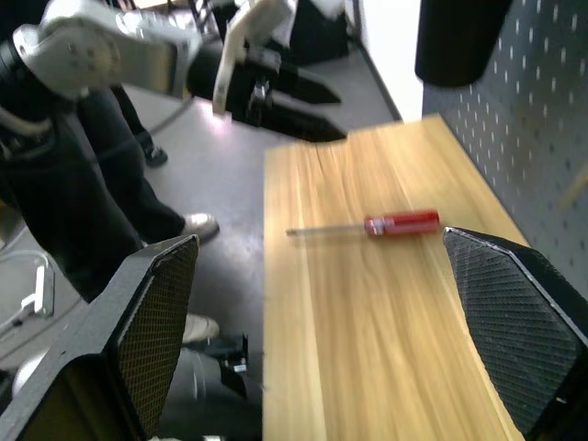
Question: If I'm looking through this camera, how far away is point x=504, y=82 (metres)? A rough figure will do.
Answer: 0.37 metres.

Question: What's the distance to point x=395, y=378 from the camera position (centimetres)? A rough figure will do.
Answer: 31 centimetres.

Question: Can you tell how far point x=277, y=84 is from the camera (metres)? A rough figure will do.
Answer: 0.31 metres.

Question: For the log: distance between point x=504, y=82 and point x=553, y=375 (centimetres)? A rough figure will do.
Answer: 39 centimetres.

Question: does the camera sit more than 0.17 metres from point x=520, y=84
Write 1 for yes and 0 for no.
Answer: 1

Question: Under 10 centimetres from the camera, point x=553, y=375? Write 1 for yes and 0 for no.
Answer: 1

